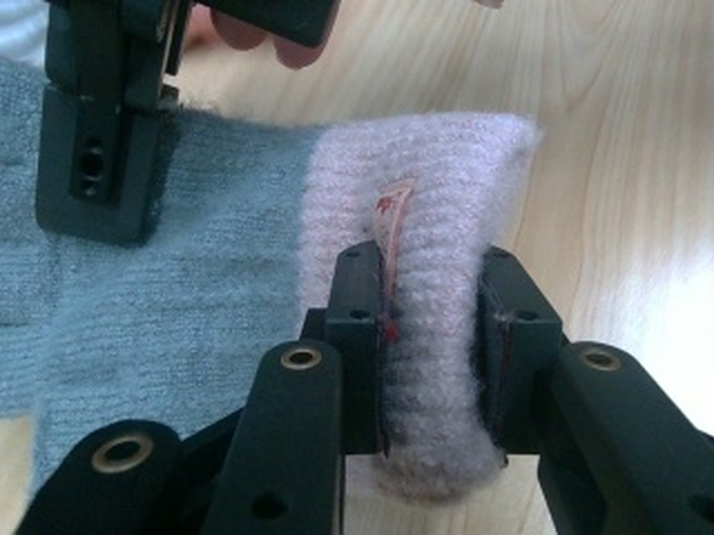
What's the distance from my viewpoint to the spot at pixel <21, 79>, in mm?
141 millimeters
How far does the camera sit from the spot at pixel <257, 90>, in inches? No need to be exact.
9 inches
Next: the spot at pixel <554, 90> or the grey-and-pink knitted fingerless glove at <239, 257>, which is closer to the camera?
The grey-and-pink knitted fingerless glove at <239, 257>
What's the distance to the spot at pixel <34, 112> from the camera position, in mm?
137 millimeters
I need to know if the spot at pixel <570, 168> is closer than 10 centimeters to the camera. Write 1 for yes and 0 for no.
0
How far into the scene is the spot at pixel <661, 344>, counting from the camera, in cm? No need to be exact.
14 centimeters
